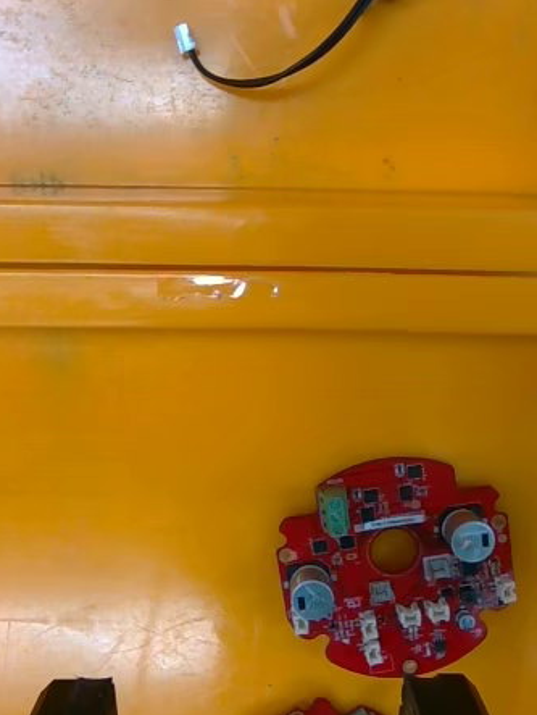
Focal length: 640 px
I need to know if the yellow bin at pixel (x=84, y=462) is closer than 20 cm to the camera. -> no
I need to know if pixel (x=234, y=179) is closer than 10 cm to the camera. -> no
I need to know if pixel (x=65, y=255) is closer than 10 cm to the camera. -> no
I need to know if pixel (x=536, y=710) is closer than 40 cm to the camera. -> yes
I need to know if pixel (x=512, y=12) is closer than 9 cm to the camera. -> no
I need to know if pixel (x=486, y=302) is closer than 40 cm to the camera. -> yes
